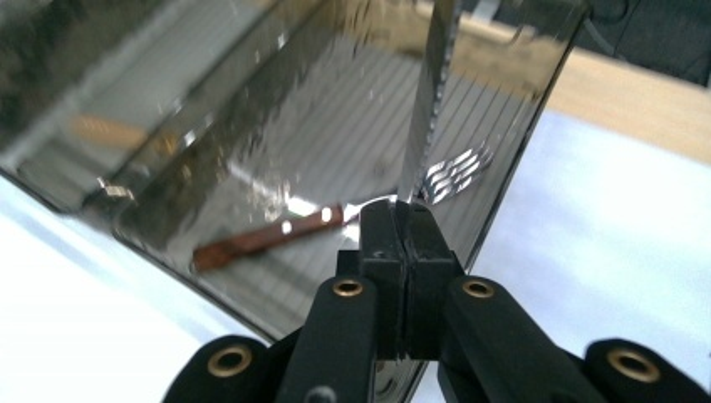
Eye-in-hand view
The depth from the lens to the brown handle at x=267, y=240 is 23.2 cm.
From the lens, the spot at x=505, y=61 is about 27.9 cm away.
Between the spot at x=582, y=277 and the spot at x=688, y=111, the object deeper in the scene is the spot at x=688, y=111.
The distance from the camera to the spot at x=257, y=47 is 31.8 cm.
